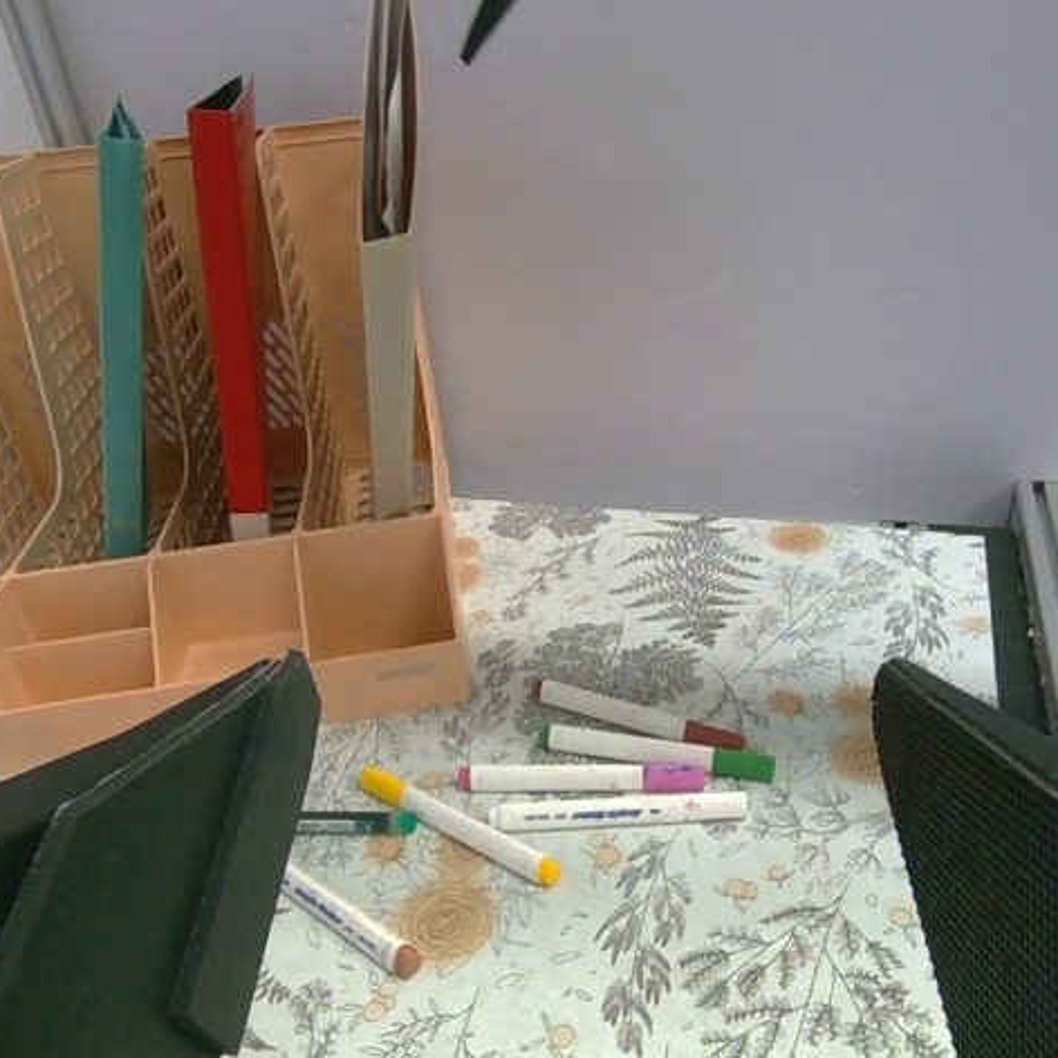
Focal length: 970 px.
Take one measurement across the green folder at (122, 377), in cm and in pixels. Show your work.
Physical span ≈ 24.0 cm
Edge pixels: (118, 99), (126, 554)
Span in pixels = √((126 − 118)² + (554 − 99)²) = 455 px
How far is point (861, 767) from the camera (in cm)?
48.0
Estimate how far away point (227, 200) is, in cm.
47.0
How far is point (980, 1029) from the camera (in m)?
0.106
